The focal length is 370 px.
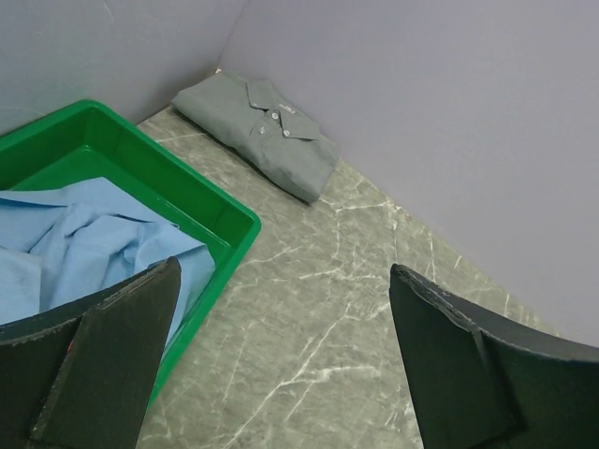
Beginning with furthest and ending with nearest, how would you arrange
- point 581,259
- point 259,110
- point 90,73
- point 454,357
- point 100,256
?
point 581,259, point 259,110, point 90,73, point 100,256, point 454,357

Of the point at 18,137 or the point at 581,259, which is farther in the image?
the point at 581,259

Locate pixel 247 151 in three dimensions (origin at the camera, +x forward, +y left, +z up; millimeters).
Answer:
(573, 79, 119)

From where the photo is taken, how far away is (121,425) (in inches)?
4.04

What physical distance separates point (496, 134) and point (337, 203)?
306mm

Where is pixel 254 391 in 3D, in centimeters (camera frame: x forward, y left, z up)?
(38.8, 4.7, -17.5)

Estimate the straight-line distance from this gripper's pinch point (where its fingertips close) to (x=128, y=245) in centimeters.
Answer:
23.8

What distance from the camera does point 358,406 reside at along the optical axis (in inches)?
17.59

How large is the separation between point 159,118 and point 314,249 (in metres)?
0.304

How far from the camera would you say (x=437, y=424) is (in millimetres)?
98

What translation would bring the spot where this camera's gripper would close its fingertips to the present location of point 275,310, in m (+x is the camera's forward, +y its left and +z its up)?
(0.313, 0.022, -0.087)

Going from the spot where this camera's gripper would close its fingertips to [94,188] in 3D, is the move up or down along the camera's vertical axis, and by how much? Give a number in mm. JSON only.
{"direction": "up", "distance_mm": 55}

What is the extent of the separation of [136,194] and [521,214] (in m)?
0.691

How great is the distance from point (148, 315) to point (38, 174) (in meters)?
0.362

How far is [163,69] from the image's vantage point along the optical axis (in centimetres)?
53.2

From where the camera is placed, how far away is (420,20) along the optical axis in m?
0.582

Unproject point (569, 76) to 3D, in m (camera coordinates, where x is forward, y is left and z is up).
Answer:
(0.562, -0.421, 0.234)

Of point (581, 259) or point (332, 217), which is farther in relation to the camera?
point (581, 259)

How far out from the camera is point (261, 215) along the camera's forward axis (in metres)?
0.543

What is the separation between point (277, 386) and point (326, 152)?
0.434 metres

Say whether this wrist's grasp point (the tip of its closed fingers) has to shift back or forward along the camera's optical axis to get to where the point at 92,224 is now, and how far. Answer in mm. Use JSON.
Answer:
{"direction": "forward", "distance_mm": 166}

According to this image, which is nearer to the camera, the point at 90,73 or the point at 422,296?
the point at 422,296

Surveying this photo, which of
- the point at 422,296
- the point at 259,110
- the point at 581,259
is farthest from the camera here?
the point at 581,259

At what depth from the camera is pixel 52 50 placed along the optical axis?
12.88 inches

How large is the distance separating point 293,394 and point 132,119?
0.435m

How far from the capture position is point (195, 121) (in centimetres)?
56.5

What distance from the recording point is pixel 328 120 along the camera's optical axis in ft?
2.390
